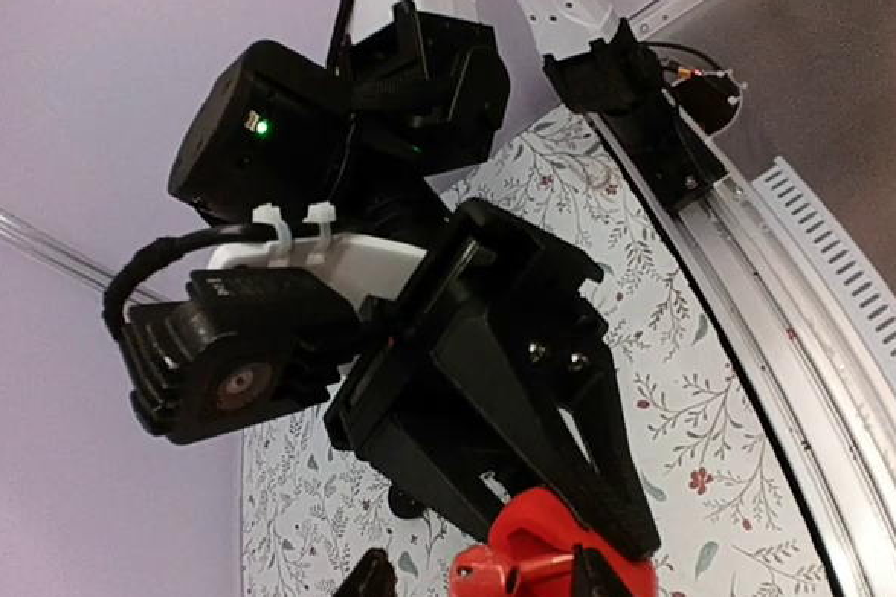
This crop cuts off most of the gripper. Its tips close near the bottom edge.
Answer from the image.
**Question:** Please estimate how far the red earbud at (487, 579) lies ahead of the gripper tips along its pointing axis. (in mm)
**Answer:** 10 millimeters

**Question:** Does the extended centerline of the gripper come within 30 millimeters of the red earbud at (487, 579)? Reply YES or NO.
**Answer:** YES

